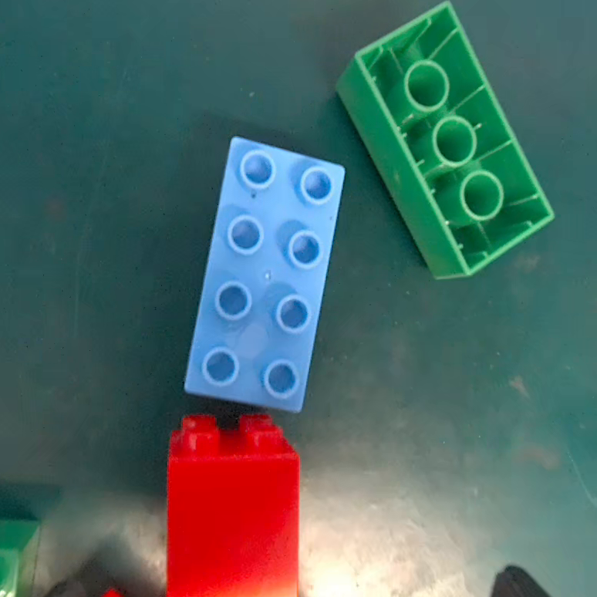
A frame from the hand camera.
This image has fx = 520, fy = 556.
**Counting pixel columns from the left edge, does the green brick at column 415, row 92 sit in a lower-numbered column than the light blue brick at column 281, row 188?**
No.

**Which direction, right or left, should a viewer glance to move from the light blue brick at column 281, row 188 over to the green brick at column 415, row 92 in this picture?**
Right.

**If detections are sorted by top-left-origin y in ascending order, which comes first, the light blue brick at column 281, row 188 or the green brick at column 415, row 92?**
The green brick.

